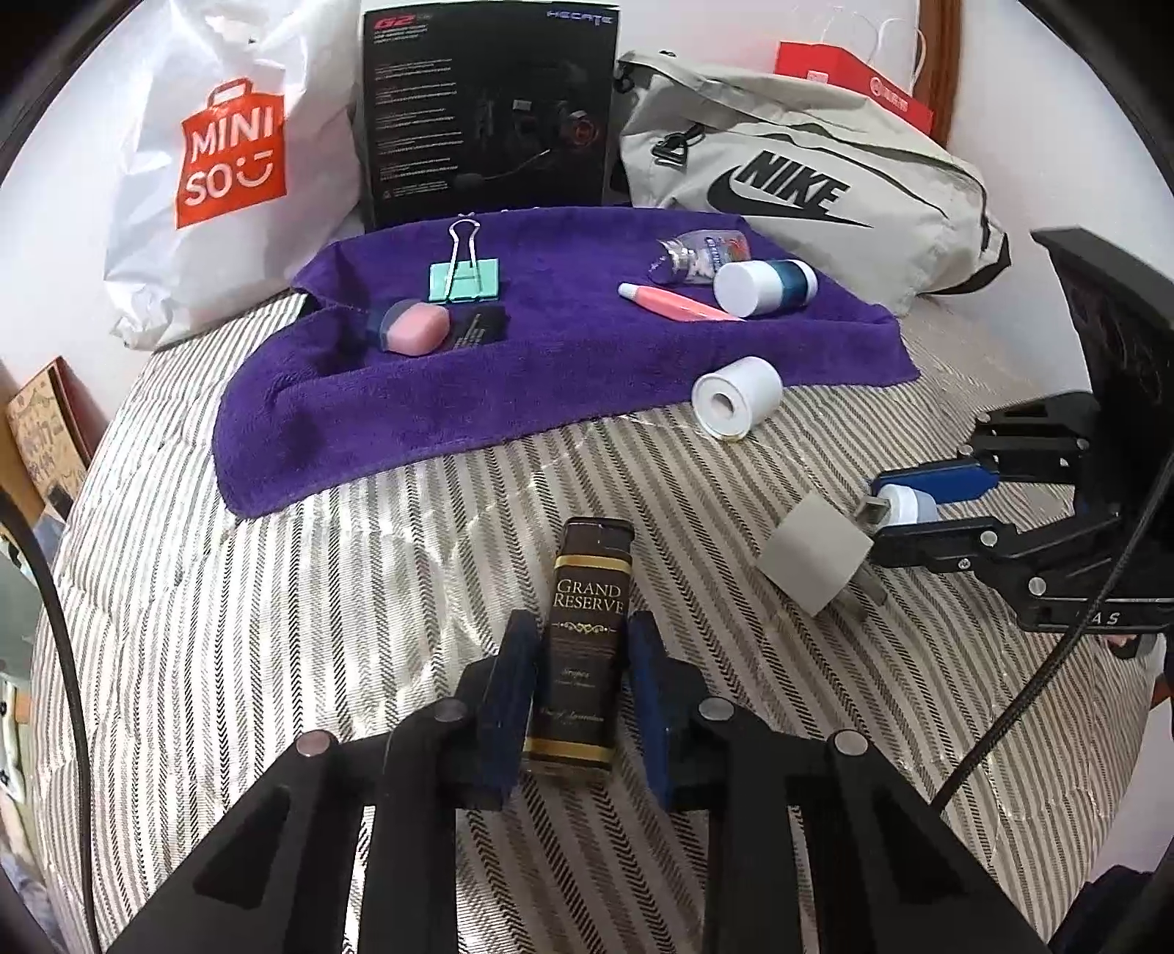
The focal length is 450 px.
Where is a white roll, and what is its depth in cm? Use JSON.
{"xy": [736, 397], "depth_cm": 16.8}
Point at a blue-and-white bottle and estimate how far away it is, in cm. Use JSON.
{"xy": [764, 285], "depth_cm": 23.0}
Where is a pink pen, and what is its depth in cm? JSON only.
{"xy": [676, 303], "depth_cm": 23.4}
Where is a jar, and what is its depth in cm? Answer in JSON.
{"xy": [905, 503], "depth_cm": 14.0}
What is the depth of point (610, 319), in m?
0.23
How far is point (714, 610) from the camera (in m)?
0.14
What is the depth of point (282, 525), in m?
0.15
